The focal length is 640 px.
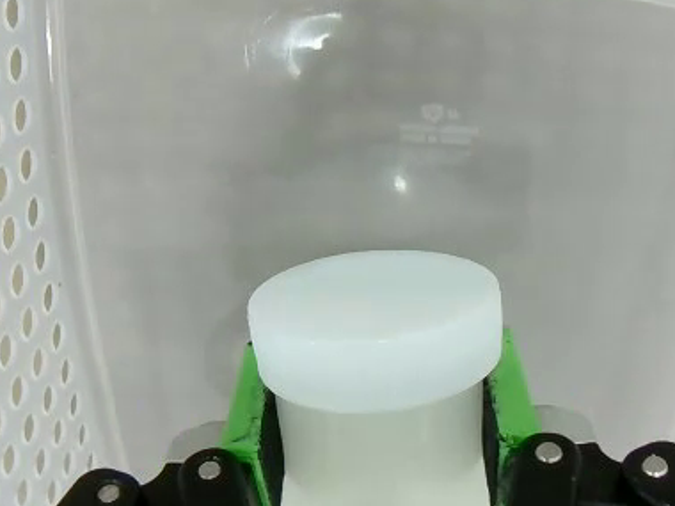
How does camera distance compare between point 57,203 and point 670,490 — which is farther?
point 57,203

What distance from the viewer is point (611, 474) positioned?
0.323 ft

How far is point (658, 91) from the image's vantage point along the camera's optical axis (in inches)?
5.34

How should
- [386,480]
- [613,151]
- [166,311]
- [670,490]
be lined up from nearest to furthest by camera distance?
[670,490] < [386,480] < [613,151] < [166,311]

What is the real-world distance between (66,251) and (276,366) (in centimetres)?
7.2

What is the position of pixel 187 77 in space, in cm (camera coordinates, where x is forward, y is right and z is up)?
(13.9, -3.4, 3.9)

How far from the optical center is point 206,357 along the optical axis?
174mm

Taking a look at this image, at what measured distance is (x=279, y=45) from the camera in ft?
0.44

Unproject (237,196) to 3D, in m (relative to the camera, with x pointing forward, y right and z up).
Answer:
(0.152, -0.024, 0.013)

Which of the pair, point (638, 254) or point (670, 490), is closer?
point (670, 490)

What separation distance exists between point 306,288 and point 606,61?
3.34 inches

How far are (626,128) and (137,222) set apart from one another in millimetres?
122

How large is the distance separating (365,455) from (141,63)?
0.10 meters

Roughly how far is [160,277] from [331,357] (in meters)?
0.07

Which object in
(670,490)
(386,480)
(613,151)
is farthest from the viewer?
(613,151)

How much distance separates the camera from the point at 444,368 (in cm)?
11.8

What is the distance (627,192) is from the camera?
0.485 ft

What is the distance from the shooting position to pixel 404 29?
5.21 inches

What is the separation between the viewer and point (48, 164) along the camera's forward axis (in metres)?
0.15

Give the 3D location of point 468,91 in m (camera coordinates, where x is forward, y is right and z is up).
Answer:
(0.138, 0.029, 0.036)

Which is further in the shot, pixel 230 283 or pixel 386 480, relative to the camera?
pixel 230 283

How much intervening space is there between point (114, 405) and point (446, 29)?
0.463ft

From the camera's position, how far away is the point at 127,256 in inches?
6.29
